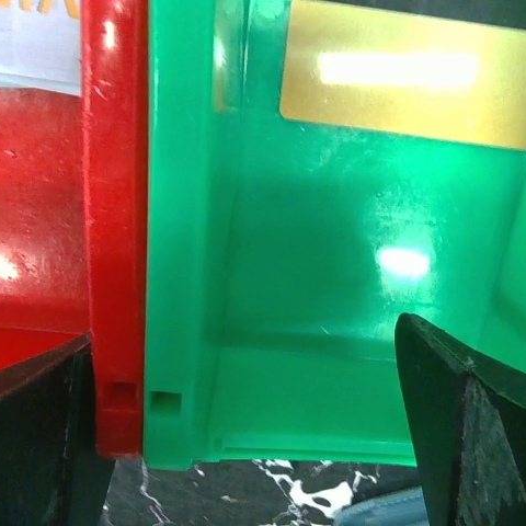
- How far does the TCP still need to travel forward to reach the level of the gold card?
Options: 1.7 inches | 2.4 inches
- 2.4 inches
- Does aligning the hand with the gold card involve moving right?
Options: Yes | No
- Yes
